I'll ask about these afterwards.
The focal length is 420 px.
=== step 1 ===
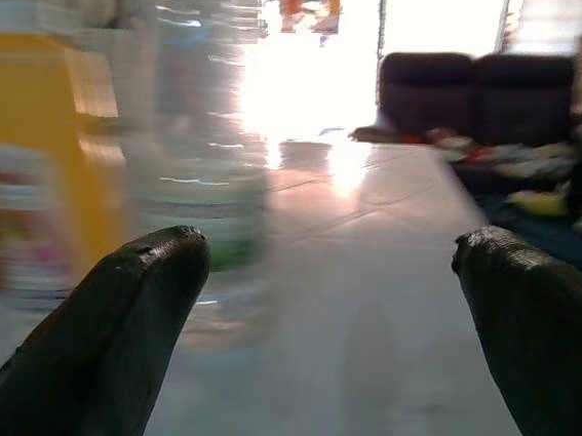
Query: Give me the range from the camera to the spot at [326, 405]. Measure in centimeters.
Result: around 20.8 centimeters
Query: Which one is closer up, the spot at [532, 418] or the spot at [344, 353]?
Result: the spot at [532, 418]
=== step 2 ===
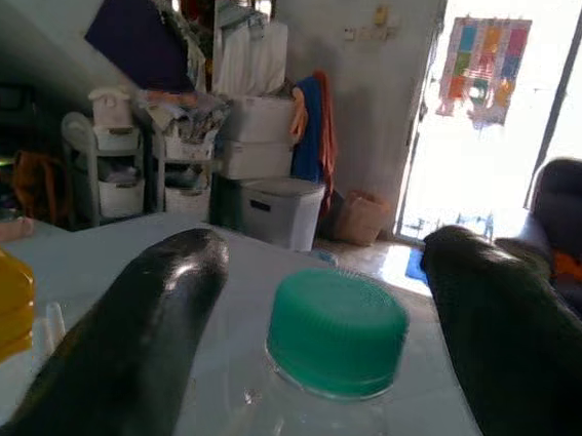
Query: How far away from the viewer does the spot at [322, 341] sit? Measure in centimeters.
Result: around 8.2 centimeters
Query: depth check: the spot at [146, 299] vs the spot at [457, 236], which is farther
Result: the spot at [457, 236]
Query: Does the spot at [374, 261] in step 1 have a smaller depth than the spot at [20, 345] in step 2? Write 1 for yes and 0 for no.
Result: 0
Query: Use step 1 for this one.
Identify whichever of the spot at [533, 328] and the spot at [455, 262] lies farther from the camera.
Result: the spot at [455, 262]
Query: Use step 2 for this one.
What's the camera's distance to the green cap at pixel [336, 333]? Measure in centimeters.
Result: around 8.2 centimeters
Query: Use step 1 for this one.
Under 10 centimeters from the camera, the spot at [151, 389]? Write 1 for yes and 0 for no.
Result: 1
